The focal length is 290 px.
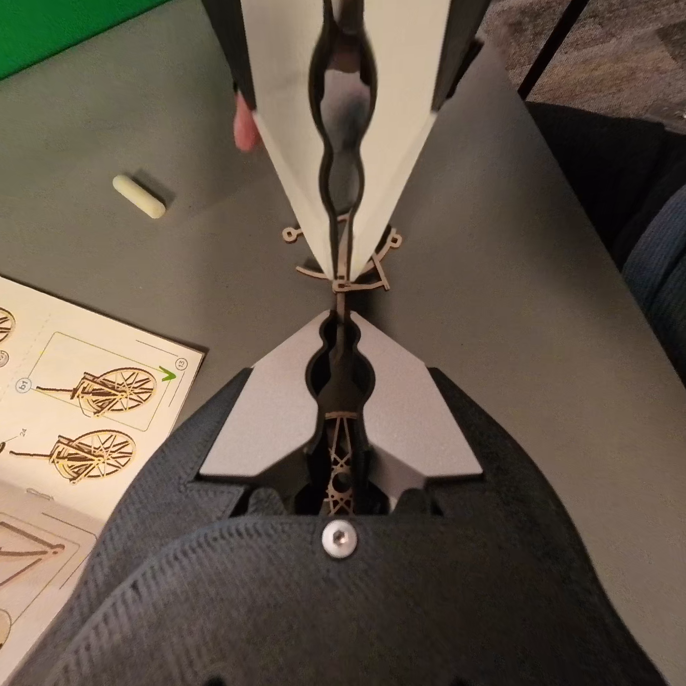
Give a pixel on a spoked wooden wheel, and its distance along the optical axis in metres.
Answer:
[338, 464], 0.140 metres

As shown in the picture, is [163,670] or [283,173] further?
[283,173]

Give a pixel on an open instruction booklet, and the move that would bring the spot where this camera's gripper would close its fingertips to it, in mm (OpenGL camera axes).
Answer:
(93, 389), offset (-126, -39, 8)

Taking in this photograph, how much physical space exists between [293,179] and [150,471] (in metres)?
0.101

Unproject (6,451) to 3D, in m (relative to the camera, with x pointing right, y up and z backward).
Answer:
(-0.162, -0.052, -0.139)

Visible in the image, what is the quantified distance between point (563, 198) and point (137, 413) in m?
0.263

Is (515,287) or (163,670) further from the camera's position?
(515,287)

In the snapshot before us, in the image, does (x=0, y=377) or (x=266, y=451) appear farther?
(x=0, y=377)

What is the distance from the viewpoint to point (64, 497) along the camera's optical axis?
0.447ft

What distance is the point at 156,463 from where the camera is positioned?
0.217 ft

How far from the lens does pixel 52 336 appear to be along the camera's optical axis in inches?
5.83

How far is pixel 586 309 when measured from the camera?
0.159m

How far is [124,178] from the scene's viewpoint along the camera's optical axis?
0.156 meters

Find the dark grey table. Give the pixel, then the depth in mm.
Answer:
(111, 130), 169 mm

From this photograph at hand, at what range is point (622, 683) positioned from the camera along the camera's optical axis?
3.7cm

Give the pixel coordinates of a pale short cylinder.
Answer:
[139, 194]

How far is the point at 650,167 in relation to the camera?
0.878 ft

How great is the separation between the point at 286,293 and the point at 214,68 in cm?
15.2

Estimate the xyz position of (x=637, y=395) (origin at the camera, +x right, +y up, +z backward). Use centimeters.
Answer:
(15.6, -2.8, -15.2)

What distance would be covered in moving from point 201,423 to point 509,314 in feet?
0.515

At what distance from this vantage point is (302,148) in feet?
0.332
